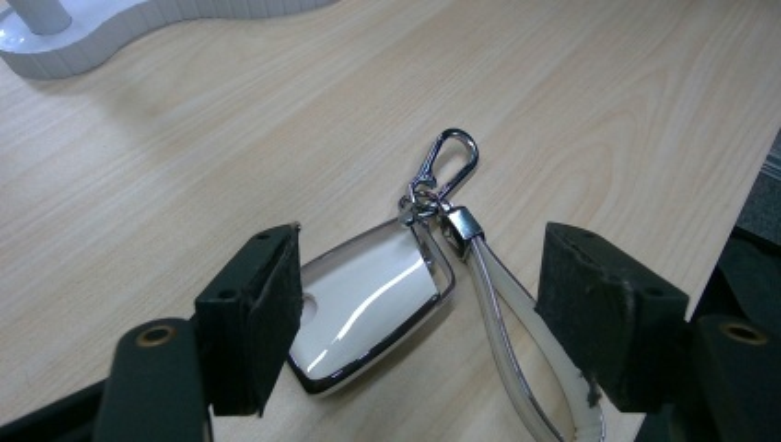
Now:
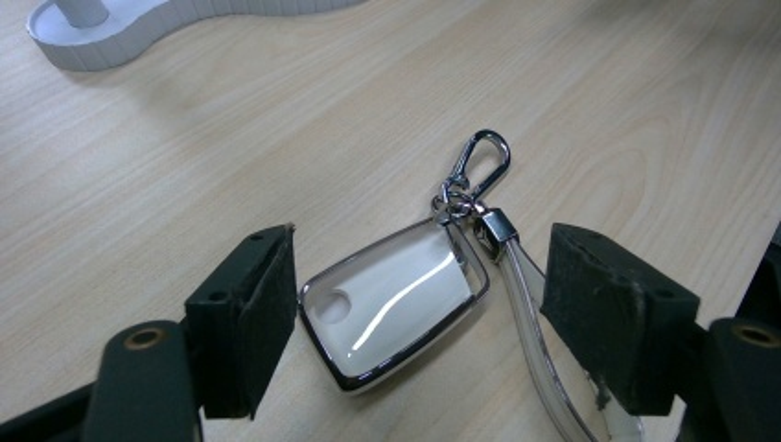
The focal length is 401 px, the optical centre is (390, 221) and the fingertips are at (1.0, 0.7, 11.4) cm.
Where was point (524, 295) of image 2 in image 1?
[488, 292]
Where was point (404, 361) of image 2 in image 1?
[372, 362]
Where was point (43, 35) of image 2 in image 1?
[3, 44]
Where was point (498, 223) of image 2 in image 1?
[463, 221]
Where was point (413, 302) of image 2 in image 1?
[380, 303]
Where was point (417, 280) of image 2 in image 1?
[384, 281]
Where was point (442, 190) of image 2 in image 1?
[410, 190]
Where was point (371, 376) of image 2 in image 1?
[337, 378]
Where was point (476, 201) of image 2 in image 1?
[443, 199]
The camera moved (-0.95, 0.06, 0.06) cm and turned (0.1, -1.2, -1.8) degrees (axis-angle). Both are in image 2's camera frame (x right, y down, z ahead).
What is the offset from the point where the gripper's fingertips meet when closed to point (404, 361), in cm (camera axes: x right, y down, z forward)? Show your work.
In image 1: (372, 362)
Lens distortion: small
Corrected for the turn = (372, 362) rotated by (-0.1, 1.2, 1.8) degrees = (376, 362)
Parallax in x = 376 - 404 = -28 px
Pixels from centre = 376 - 390 = -14 px
Depth = (focal length · move right - pixels from centre · move ahead) / parallax = (401 · (-0.95) - (-14) · 0.06) / (-28) = (-380.95 - (-0.84)) / (-28) = -380.11 / (-28) = 13.6 cm
Right of the camera = (x - centre x) · depth / focal length = (404 - 390) · 13.6 / 401 = 0.5 cm
Down from the camera = (y - centre y) · depth / focal length = (361 - 221) · 13.6 / 401 = 4.7 cm
Offset = (right, down, depth) - fingertips = (0.5, 4.7, 13.6) - (1.0, 0.7, 11.4) = (-0.5, 4.0, 2.2) cm
Is that point where the fingertips would close? no
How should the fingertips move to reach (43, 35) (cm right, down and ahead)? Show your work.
In image 1: (3, 44)
Lens distortion: small, but the point shifts too little to triangulate reliably
Depth ≈ 20.7 cm
Right of the camera ≈ -18.1 cm
Down from the camera ≈ -9.7 cm
Offset = (right, down, depth) - fingertips = (-18.1, -9.7, 20.7) - (1.0, 0.7, 11.4) = (-19.1, -10.4, 9.3) cm
Is that point where the fingertips would close? no
